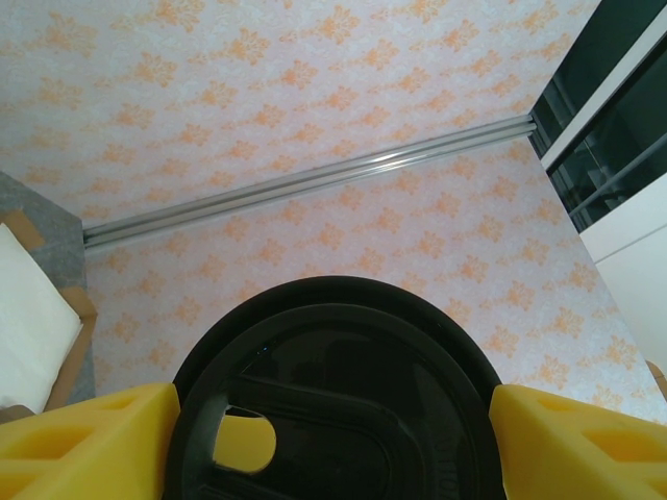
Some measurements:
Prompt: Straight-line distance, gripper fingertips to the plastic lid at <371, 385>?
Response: 1.0 centimetres

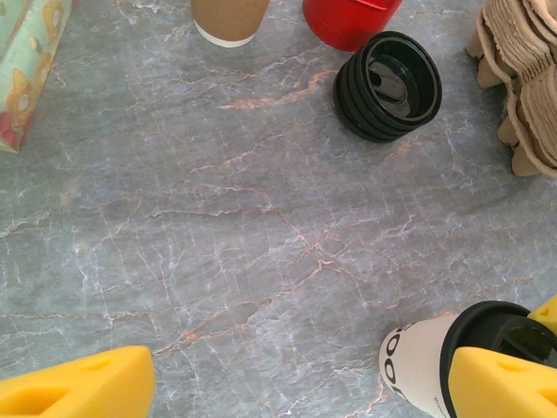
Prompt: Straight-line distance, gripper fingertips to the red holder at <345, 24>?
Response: 35.5 centimetres

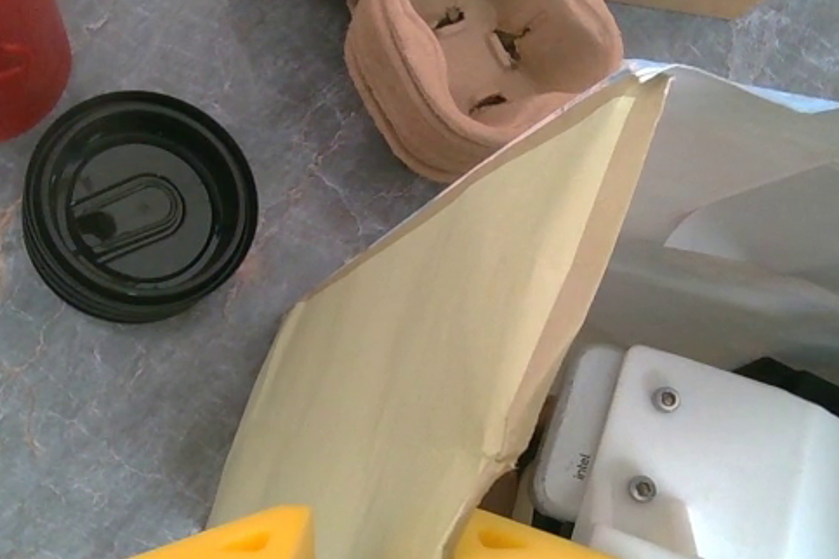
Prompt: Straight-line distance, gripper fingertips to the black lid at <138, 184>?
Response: 22.9 centimetres

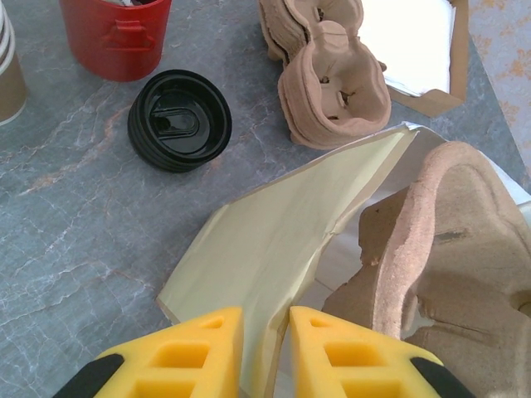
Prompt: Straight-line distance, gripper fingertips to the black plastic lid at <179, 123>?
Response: 25.6 centimetres

